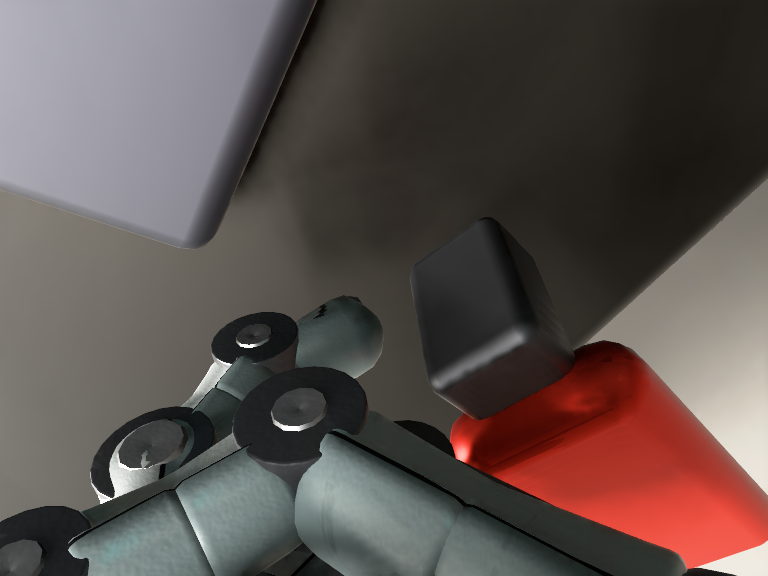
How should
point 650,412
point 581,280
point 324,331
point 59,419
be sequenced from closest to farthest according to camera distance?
point 650,412, point 324,331, point 581,280, point 59,419

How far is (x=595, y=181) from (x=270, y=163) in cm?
7.3

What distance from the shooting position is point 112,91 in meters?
0.088

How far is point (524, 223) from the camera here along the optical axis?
5.33 inches

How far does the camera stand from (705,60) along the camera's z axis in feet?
0.366

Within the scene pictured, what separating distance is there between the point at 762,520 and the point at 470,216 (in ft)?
0.287

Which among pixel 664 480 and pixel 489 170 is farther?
pixel 489 170

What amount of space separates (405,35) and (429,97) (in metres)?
0.013

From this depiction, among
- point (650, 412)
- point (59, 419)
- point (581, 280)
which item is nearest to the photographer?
point (650, 412)

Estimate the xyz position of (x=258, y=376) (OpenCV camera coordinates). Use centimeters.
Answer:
(-2.2, 1.5, 9.8)

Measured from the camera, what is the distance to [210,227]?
0.357ft

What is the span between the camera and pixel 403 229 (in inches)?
5.26

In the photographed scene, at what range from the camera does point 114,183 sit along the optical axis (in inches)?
3.89

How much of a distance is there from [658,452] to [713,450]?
1.6 cm

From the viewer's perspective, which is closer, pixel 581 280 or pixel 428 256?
pixel 428 256

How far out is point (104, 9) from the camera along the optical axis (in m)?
0.080

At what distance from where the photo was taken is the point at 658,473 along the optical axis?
95 millimetres

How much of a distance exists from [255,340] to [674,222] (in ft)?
0.342

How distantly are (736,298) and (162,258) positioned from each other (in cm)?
41.3

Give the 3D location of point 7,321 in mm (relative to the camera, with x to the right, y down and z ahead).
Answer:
(-95, 8, 143)

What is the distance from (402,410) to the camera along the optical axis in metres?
0.183

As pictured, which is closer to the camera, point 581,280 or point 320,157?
point 320,157

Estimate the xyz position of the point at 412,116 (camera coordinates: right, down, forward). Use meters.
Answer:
(0.006, -0.035, 0.114)
